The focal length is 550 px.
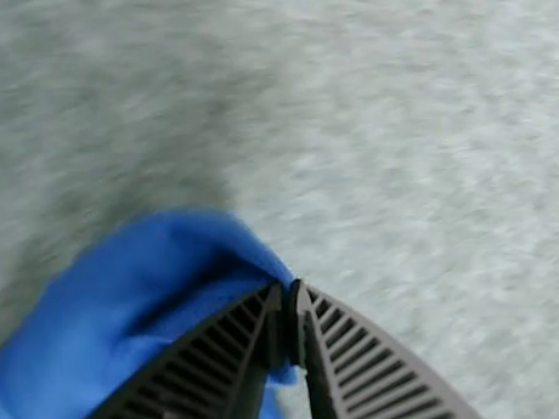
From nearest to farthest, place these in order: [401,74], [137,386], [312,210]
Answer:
[137,386], [312,210], [401,74]

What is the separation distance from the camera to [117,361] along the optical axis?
17.2cm

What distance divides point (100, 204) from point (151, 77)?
0.051m

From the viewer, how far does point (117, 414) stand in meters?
0.086

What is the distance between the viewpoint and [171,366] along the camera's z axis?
10.0cm

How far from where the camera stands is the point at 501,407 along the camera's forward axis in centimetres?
21.8

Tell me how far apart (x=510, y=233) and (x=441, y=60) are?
8.4cm

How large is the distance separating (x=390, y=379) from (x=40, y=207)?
135 millimetres

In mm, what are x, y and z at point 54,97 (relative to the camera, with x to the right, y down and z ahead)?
(-76, -38, 192)

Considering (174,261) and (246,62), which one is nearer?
(174,261)

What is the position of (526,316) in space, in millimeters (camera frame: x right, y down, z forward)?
(106, 46, 231)

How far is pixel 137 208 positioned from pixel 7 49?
0.223 ft

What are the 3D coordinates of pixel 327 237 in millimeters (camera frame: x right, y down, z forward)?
(19, 11, 211)

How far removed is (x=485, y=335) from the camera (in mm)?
223

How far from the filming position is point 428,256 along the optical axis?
0.729 feet

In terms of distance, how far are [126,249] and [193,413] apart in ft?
0.310

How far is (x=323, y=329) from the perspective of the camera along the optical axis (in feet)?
0.370

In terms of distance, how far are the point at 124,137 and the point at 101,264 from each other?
0.047 m

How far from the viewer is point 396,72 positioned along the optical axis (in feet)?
0.774

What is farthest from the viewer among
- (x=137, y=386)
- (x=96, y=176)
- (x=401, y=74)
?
(x=401, y=74)

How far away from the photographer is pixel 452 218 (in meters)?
0.230

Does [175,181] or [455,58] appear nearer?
[175,181]
